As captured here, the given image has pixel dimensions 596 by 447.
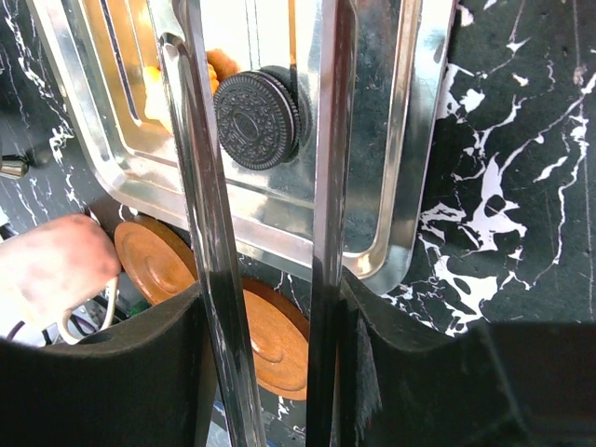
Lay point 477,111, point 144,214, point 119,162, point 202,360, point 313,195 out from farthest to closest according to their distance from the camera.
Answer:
1. point 144,214
2. point 119,162
3. point 313,195
4. point 477,111
5. point 202,360

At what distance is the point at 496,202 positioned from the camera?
140mm

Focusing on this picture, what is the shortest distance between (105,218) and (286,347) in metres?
0.216

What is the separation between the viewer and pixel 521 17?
0.109 m

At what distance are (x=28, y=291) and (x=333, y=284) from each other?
0.315 m

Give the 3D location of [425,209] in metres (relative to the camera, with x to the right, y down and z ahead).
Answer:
(0.055, -0.007, 0.158)

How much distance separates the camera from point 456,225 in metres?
0.153

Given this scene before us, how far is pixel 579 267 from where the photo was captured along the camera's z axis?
134 millimetres

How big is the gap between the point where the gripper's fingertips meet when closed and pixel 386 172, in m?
0.062

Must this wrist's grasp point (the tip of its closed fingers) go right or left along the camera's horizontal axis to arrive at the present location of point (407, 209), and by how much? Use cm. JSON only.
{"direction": "right", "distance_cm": 5.3}

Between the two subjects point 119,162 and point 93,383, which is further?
point 119,162

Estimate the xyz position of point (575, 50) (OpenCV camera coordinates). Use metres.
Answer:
(0.081, -0.052, 0.106)

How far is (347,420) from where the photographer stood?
0.095 meters

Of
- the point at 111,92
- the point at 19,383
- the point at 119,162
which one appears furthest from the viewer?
the point at 119,162

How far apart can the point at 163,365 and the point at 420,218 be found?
126 mm

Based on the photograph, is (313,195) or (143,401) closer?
(143,401)

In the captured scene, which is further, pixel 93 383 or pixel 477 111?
pixel 477 111

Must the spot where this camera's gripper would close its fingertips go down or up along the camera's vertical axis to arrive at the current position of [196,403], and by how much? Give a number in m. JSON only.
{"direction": "down", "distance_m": 0.027}

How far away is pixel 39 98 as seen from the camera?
0.998ft

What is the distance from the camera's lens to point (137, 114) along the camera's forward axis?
23.7 centimetres

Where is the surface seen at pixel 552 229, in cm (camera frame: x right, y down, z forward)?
(9.3, 0.1, 13.3)

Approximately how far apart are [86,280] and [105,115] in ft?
0.544

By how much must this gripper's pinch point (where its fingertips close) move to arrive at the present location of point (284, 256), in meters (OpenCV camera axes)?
(0.000, 0.000, 0.062)

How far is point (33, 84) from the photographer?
299 mm

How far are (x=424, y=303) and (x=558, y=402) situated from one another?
16.1cm

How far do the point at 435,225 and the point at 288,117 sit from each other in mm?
79

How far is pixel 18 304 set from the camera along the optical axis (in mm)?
313
